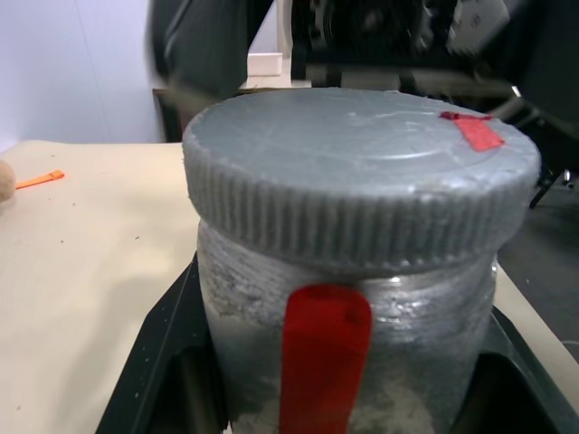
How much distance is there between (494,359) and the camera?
0.060 meters

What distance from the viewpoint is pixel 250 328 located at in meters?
0.056

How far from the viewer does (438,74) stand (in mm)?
106

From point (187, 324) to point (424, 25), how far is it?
0.103 m

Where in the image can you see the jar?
[349,361]

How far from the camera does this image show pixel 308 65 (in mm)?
119

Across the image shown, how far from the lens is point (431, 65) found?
10.6 centimetres

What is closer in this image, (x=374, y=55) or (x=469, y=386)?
(x=469, y=386)

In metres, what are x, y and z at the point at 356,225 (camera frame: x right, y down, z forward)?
(0.010, 0.001, 0.053)

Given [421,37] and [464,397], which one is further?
[421,37]

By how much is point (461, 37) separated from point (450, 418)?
0.095m

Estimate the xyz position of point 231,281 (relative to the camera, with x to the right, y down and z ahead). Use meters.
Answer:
(-0.009, 0.010, 0.057)

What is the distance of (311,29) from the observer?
4.46 inches

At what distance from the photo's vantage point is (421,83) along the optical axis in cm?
11.0

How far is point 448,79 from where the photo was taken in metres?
0.105

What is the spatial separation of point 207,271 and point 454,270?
40mm

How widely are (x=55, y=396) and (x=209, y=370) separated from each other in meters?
0.249

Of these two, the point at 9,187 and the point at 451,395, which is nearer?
the point at 451,395
